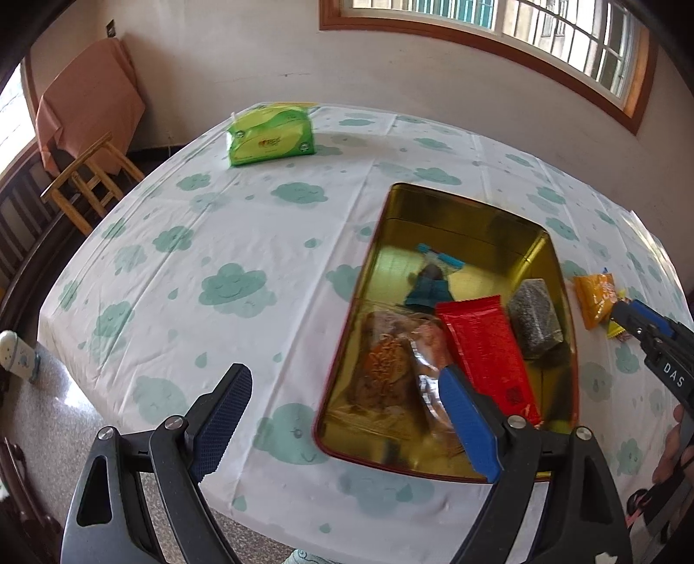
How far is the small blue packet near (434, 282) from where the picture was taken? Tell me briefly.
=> About 8.2 inches from the camera.
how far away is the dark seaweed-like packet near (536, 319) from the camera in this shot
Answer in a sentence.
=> It's about 6.8 inches away.
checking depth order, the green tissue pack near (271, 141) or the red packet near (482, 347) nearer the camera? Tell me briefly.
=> Closer: the red packet
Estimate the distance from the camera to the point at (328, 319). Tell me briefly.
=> 8.4 inches.
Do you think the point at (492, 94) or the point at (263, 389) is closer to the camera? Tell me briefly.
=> Going with the point at (263, 389).
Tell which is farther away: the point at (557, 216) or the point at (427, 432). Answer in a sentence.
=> The point at (557, 216) lies farther out.
